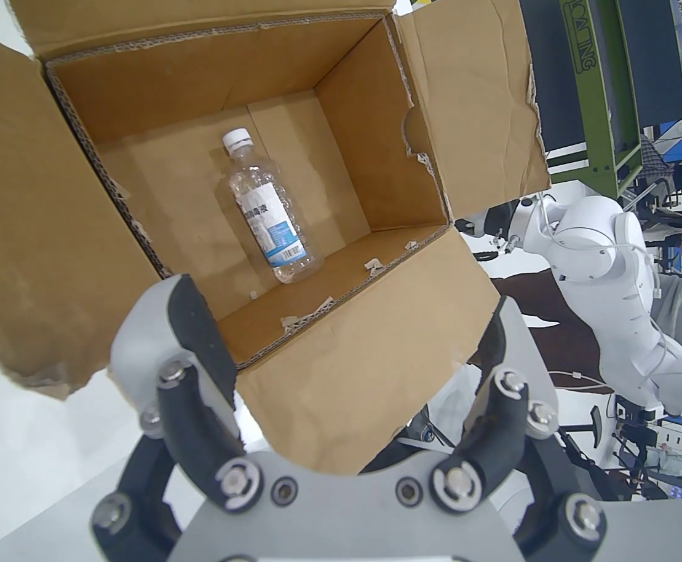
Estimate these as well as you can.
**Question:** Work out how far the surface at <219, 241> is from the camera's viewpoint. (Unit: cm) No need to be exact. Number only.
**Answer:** 36

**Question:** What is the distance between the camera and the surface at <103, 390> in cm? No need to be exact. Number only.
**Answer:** 31

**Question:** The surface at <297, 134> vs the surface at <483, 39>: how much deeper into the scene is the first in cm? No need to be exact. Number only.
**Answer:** 12

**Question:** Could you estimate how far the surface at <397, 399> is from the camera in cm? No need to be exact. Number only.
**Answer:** 26

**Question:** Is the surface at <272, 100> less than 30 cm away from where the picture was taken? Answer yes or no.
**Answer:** No.

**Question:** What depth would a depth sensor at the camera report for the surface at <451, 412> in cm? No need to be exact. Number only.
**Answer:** 158

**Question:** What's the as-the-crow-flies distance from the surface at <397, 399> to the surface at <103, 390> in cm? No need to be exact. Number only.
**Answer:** 31

